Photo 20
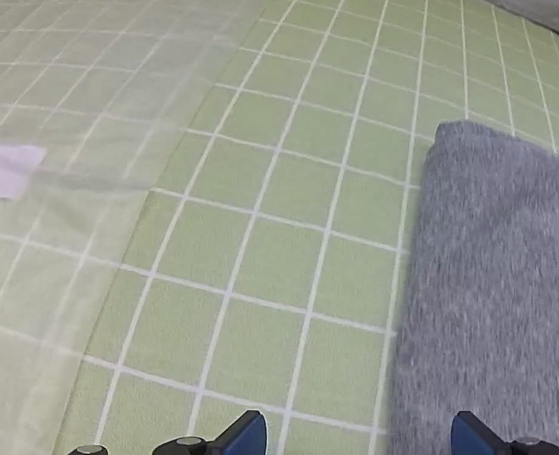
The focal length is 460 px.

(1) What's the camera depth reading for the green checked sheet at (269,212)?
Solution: I'd estimate 234 millimetres.
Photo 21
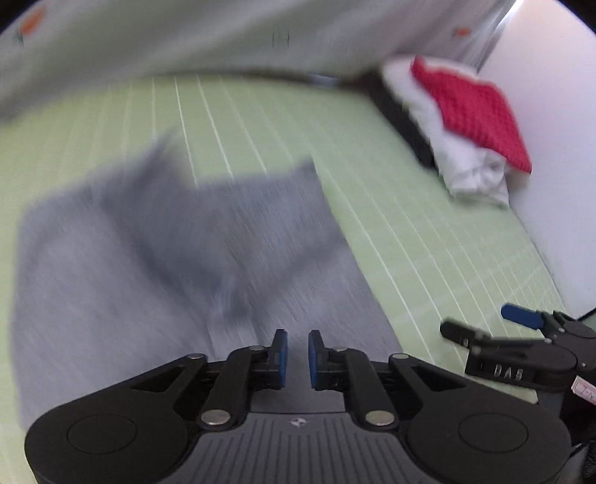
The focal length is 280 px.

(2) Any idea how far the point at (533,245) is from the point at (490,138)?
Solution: Looks like 278 millimetres.
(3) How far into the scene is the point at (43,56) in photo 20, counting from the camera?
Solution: Depth: 306 millimetres.
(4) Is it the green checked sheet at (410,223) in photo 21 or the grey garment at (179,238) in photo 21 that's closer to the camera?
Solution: Pretty sure it's the grey garment.
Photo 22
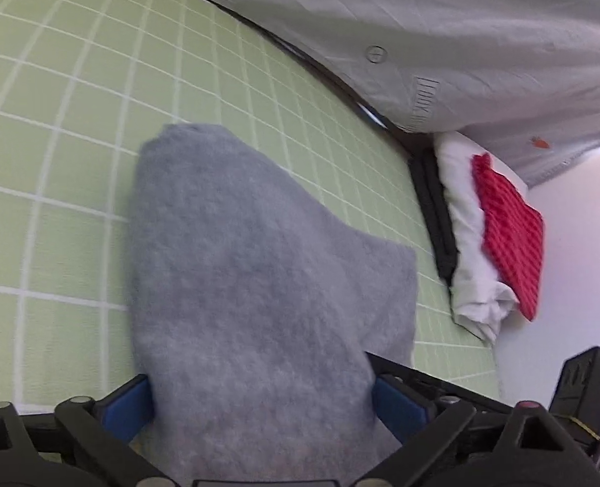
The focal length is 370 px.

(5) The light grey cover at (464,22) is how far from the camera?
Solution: It's 398 millimetres away.
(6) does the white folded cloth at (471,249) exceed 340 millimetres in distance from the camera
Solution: Yes
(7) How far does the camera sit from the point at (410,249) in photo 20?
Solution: Roughly 226 millimetres from the viewpoint.
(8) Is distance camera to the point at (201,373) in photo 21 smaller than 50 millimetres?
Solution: No
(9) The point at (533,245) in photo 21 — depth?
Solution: I'd say 443 millimetres.
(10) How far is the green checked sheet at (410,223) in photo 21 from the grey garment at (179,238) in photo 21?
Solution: Best guess: 259 millimetres.
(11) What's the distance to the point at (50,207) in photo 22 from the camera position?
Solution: I'd say 139 millimetres.
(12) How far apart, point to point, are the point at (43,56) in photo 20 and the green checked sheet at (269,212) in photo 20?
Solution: Looks like 238 millimetres.
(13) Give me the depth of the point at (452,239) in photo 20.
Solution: Close to 229 millimetres.
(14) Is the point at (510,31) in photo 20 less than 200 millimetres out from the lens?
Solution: No
